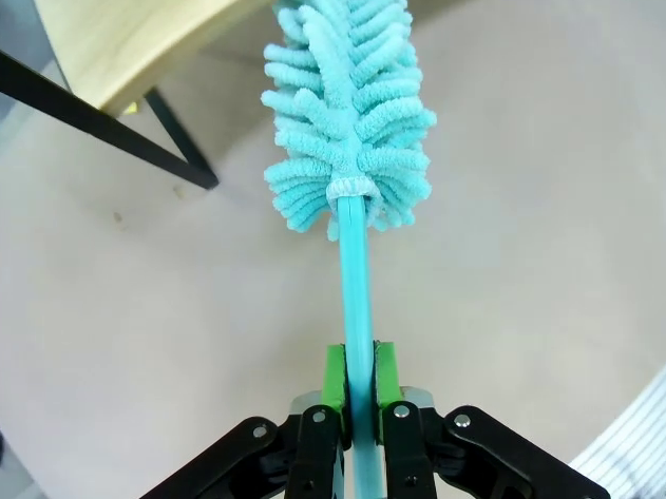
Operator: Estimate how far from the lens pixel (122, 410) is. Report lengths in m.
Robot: About 0.280 metres from the camera.
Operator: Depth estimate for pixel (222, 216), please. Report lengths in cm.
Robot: Roughly 28.1 centimetres.
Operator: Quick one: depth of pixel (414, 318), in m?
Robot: The camera is 0.276 metres from pixel (414, 318).
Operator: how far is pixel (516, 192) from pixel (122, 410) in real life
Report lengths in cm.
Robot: My estimate is 37.8 centimetres.
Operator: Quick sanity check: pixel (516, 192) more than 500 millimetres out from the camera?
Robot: no
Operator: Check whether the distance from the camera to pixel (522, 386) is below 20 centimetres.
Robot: no
